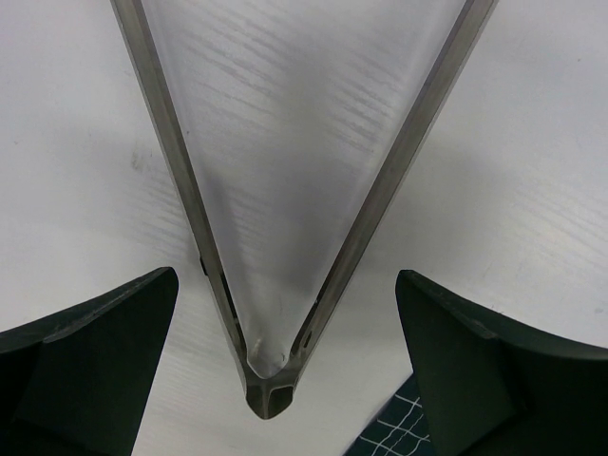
Input: Which one is closer up, pixel (104, 341) or pixel (320, 421)?
1: pixel (104, 341)
2: pixel (320, 421)
Output: 1: pixel (104, 341)
Input: What's the distance from my viewpoint to pixel (329, 63)?
1: 13.3 centimeters
2: 8.3 centimeters
Output: 1: 13.3 centimeters
Input: How much farther from the viewer is pixel (205, 423) than pixel (50, 128)?
1: 11.2 centimeters
2: 2.7 centimeters
3: 5.5 centimeters
4: 1.3 centimeters
Output: 3: 5.5 centimeters
Input: What's the depth to pixel (197, 114)?
1: 9.8 centimeters
2: 28.6 centimeters
3: 14.0 centimeters
4: 20.0 centimeters
Output: 3: 14.0 centimeters
Input: depth of pixel (36, 39)
1: 20.4 centimeters
2: 13.2 centimeters
3: 31.7 centimeters
Output: 2: 13.2 centimeters
Input: For the log: distance between pixel (50, 128) and pixel (197, 114)?
1: 3.3 centimeters
2: 5.8 centimeters
Output: 2: 5.8 centimeters
